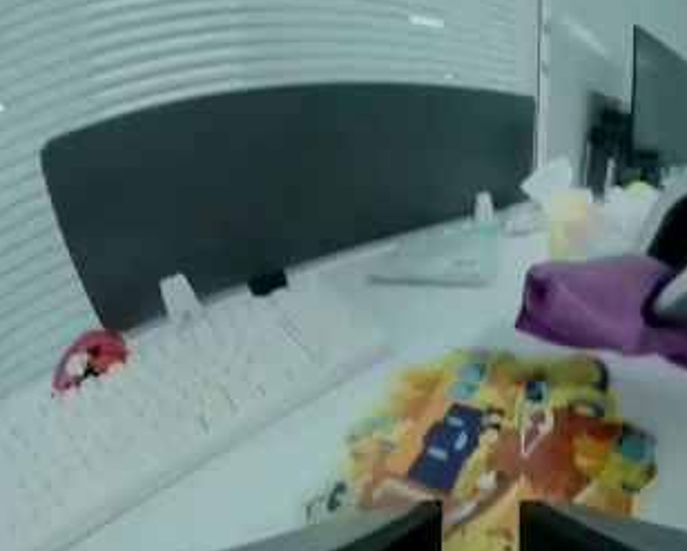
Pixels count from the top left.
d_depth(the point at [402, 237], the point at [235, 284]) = 95 millimetres
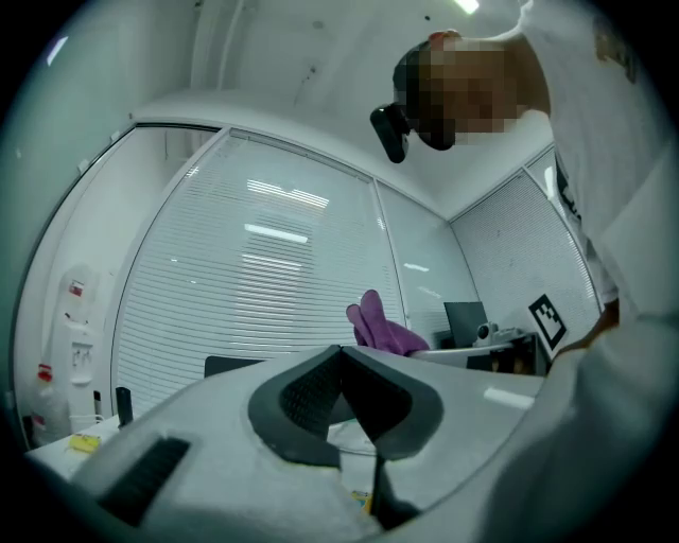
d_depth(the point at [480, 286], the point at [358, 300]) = 707 millimetres
